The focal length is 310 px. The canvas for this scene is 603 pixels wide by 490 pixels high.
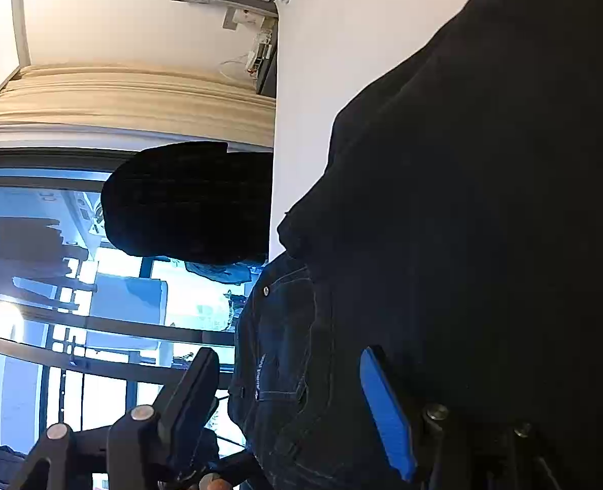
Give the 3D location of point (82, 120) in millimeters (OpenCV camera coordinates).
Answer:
(-1174, -710, 1284)

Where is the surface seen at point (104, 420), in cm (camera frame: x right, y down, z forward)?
(-160.3, 140.8, 185.5)

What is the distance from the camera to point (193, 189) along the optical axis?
110.9cm

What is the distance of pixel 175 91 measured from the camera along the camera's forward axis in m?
1.542

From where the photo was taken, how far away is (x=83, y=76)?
1409 mm

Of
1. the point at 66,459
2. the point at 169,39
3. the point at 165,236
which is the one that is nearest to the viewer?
the point at 66,459

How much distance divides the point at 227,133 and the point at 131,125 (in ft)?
1.706

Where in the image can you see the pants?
(491, 223)

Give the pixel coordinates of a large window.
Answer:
(33, 304)

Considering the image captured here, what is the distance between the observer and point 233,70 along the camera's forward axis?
6.023 ft

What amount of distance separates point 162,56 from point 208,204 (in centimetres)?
143.0

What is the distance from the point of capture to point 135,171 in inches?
43.62

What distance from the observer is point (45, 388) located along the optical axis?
1.792 metres

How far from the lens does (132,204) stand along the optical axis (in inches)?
41.53

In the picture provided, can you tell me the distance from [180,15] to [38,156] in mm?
1230

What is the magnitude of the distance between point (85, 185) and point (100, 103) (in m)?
0.484

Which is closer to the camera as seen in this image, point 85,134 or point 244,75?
point 85,134

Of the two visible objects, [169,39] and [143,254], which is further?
[169,39]

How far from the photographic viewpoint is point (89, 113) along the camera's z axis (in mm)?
1301
